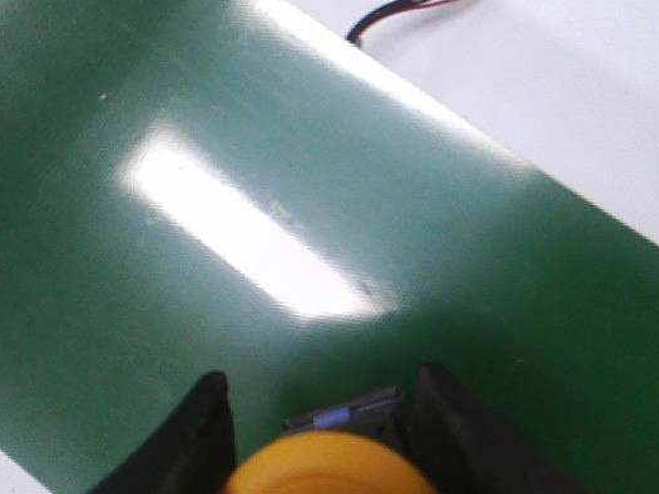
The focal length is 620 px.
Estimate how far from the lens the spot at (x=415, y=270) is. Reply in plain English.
The spot at (x=415, y=270) sits 0.171 meters from the camera.

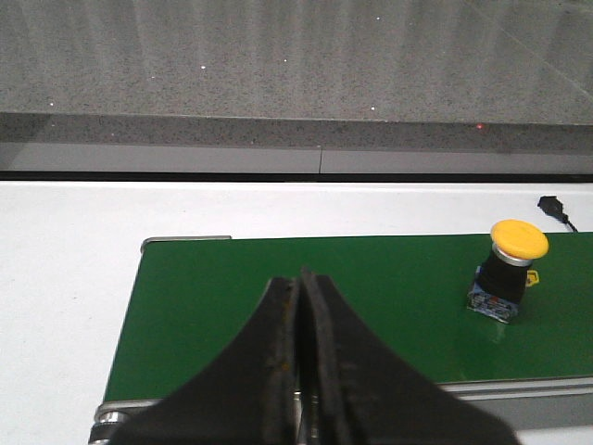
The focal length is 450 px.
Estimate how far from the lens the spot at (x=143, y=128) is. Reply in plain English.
The spot at (x=143, y=128) sits 0.555 meters from the camera.

